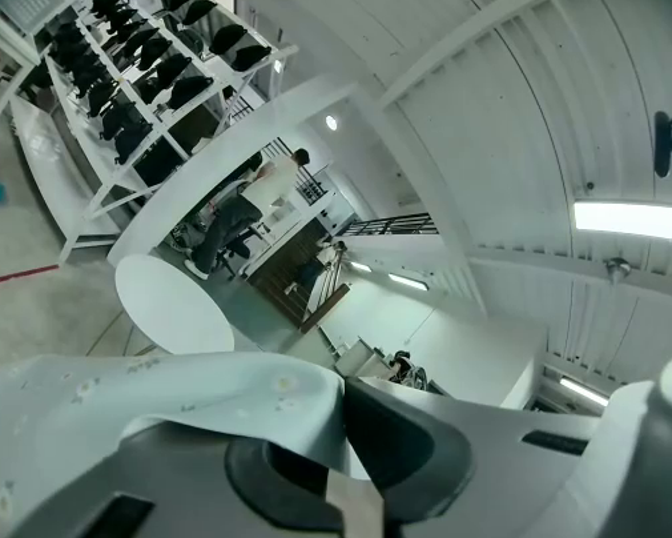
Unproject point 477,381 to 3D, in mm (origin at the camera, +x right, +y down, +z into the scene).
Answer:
(1952, 1534, 2203)

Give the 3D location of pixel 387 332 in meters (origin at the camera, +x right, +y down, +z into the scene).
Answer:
(1.064, 1.293, 3.940)

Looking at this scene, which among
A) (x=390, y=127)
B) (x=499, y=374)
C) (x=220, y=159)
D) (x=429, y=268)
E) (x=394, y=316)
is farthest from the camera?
(x=394, y=316)

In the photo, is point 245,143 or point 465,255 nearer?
point 245,143

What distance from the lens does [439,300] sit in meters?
3.661

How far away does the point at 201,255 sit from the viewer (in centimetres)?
174.9

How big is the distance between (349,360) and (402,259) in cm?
224.5

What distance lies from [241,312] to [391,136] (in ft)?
7.957

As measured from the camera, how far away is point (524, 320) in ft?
7.460

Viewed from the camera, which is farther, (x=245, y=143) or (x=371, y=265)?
(x=371, y=265)

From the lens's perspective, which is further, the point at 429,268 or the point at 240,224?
the point at 429,268

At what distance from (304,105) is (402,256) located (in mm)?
3127

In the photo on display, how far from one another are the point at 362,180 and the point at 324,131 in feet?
7.652

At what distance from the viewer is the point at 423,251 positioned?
3.091 m

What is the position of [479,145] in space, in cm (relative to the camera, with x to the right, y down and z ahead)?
(124.5, -110.2, 141.0)

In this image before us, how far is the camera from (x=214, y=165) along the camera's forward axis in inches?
51.71

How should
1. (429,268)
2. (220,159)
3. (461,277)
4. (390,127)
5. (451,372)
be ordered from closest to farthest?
(220,159), (390,127), (451,372), (461,277), (429,268)

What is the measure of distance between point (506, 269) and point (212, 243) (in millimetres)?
3345

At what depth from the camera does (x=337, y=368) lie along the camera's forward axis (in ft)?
11.149

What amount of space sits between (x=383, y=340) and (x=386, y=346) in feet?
0.636

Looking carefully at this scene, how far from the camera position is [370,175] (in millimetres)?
7422

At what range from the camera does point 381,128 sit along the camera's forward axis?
71.63 inches

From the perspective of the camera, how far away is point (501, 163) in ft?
4.460
